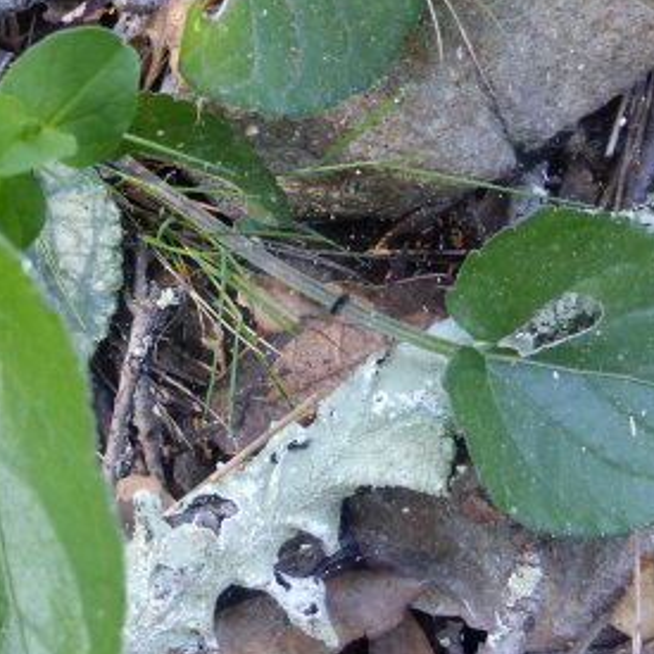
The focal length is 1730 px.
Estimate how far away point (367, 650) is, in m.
0.158
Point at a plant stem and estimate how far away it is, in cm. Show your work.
Pixel: (279, 265)
Edges: (108, 165), (448, 355)
Apparent size = √((448 − 108)² + (355 − 165)²) = 389 px
Actual size ≈ 3.6 cm
Depth = focal length × actual size ÷ apparent size = 1730 × 3.6 ÷ 389 = 16.0 cm
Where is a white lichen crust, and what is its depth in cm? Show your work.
Pixel: (286, 505)
Edges: (124, 636), (443, 369)
Apparent size = √((443 − 124)² + (636 − 369)²) = 416 px
Actual size ≈ 3.7 cm
Depth = focal length × actual size ÷ apparent size = 1730 × 3.7 ÷ 416 = 15.4 cm
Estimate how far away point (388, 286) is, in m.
0.162
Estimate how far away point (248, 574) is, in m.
0.152
